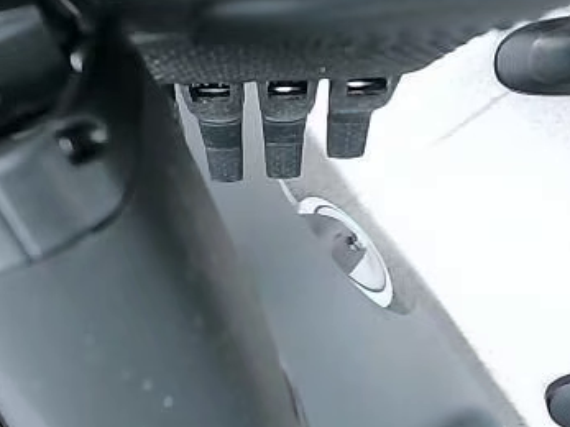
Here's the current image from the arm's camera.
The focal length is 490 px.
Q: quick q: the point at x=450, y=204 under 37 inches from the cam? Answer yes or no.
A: yes
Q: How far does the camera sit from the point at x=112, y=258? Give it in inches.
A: Approximately 2.4 inches.
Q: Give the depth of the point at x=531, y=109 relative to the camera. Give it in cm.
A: Roughly 52.9 centimeters from the viewpoint.
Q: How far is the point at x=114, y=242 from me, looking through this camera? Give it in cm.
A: The point at x=114, y=242 sits about 6.0 centimeters away.
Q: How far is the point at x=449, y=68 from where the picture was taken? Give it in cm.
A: 54.0 centimeters.
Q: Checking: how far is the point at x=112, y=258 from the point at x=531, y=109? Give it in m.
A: It comes to 0.547 meters.
